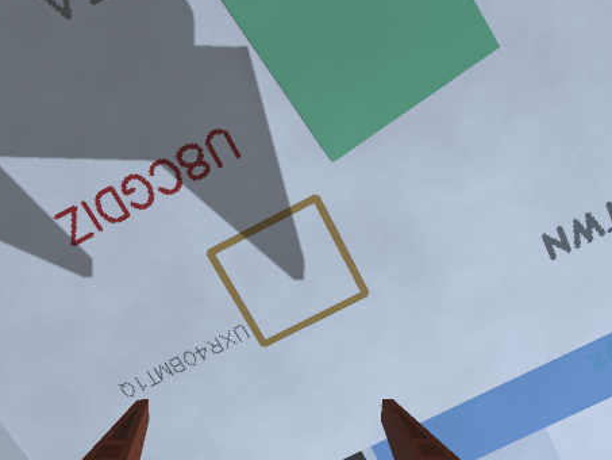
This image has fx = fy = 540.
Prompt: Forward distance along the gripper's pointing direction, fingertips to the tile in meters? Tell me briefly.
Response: Looks like 0.041 m.

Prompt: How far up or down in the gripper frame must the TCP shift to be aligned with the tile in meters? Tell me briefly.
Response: Target offset 0.120 m up.

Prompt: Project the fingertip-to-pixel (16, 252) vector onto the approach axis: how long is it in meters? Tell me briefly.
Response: 0.054 m from the fingertips.

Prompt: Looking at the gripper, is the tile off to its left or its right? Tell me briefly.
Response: The tile? right.

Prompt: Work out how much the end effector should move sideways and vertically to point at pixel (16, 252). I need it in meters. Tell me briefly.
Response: Roughly 0.096 m left and 0.037 m up.

